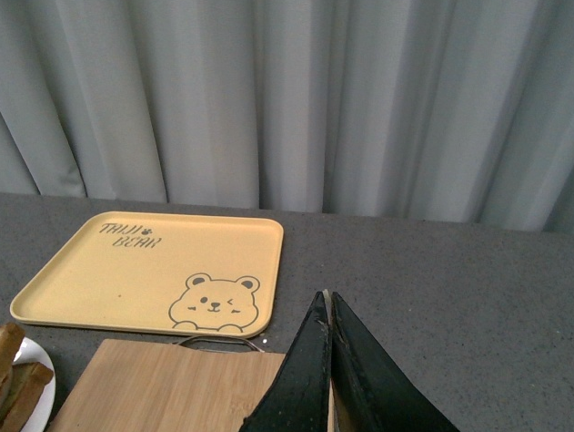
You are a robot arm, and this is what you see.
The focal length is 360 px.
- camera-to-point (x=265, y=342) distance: 39.7 centimetres.
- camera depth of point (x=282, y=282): 47.8 centimetres.
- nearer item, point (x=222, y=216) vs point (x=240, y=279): Point (x=240, y=279).
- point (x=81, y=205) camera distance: 63.9 centimetres.
